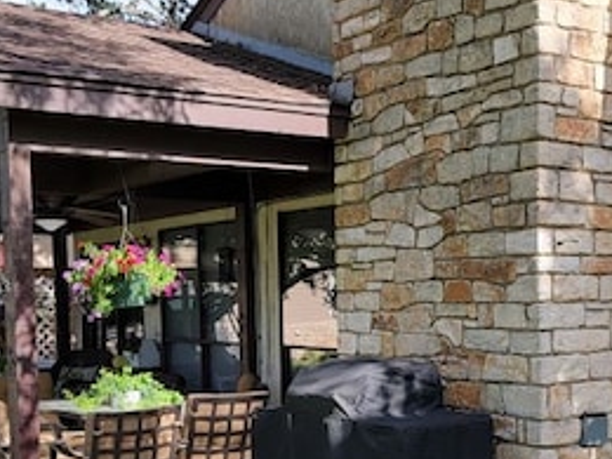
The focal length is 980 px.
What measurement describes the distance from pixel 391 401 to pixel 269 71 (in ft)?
9.70

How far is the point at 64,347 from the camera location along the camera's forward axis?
1239 cm

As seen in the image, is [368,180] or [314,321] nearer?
[368,180]

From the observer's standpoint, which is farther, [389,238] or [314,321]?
[314,321]

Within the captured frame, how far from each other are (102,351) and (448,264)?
6764 millimetres

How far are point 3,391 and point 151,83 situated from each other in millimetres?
3900

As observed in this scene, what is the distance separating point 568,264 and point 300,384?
151 centimetres

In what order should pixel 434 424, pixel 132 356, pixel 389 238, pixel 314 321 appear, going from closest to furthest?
pixel 434 424 < pixel 389 238 < pixel 314 321 < pixel 132 356

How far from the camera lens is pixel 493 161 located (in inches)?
198

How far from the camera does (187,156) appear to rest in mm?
5853

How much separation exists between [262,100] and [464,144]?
1284 millimetres

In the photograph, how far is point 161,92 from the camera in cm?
549

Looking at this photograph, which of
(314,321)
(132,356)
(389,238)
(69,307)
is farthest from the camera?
(69,307)

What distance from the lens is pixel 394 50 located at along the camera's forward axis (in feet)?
19.3

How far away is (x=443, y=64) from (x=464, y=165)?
1.98 feet

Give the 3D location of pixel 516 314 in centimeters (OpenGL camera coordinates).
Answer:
(106, -42, -480)

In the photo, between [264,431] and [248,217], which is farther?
[248,217]

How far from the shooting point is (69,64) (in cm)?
543

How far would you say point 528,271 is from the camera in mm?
4757

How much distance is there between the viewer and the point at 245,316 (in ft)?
27.0

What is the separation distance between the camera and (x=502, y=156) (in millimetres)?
4957

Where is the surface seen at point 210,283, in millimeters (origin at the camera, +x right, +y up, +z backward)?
(-909, -537, -9553)

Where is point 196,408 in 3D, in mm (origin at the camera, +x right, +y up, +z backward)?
(-653, -1079, -5859)
